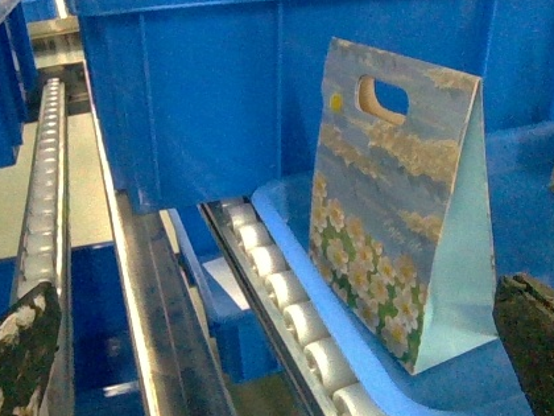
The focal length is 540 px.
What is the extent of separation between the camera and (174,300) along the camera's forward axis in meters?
0.328

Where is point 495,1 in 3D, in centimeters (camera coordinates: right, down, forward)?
(17.9, -17.0, 44.1)

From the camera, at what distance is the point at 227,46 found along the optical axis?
37.1 cm

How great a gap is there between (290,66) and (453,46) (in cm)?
15.0

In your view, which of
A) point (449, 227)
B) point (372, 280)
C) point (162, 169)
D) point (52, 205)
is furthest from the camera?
point (52, 205)

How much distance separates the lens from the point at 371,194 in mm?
288

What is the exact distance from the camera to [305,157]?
439 millimetres

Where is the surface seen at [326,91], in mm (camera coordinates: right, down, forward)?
(28, -68, 312)

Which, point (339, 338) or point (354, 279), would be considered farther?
point (354, 279)

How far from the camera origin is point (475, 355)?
0.952 feet

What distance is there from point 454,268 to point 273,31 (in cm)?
21.2

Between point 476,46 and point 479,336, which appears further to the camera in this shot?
point 476,46

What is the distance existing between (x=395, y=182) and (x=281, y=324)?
0.124 m

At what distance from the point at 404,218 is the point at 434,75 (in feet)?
0.231

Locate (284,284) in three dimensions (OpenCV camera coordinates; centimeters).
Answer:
(0.4, 5.1, 36.0)

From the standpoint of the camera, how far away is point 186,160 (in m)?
0.404

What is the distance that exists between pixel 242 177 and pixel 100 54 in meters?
0.143

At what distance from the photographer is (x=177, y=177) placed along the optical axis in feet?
1.340

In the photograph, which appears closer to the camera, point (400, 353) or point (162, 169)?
point (400, 353)

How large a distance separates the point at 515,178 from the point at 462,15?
145 millimetres

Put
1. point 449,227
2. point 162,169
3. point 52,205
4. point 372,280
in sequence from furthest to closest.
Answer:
1. point 52,205
2. point 162,169
3. point 372,280
4. point 449,227

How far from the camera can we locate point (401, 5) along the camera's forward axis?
0.412m

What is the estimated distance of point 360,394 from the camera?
27.3 centimetres
